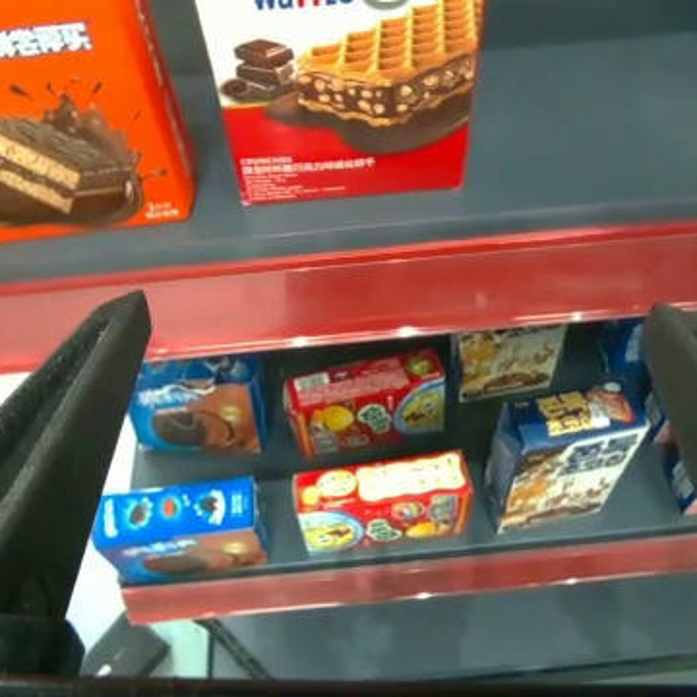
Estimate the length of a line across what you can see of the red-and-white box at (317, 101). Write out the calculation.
True size ≈ 9.4 cm
Edge pixels: (221, 101), (471, 101)
Size in pixels = 471 − 221 = 250 px
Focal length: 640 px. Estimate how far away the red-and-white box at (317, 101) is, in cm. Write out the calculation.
Depth = focal length × true size / size in pixels = 640 × 9.4 / 250 = 24.1 cm
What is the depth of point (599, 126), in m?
0.291
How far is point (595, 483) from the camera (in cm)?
52.9
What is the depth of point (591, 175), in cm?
27.2
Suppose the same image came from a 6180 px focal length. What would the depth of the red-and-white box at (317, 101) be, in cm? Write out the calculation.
Depth = focal length × true size / size in pixels = 6180 × 9.4 / 250 = 232.4 cm
